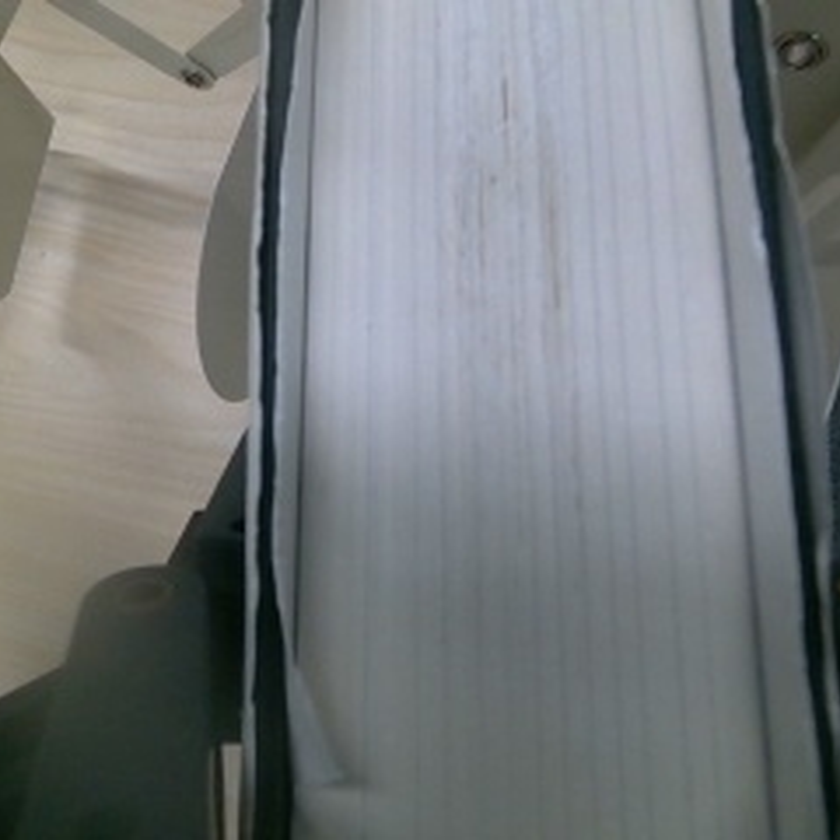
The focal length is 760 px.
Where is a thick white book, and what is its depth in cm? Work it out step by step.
Location: (537, 519)
Endpoints: (257, 420), (820, 420)
Size in pixels = 820 − 257 = 563 px
True size ≈ 5.0 cm
Depth = focal length × true size / size in pixels = 760 × 5.0 / 563 = 6.7 cm
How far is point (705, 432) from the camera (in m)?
0.07
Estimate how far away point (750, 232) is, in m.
0.07
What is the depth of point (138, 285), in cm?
29.9
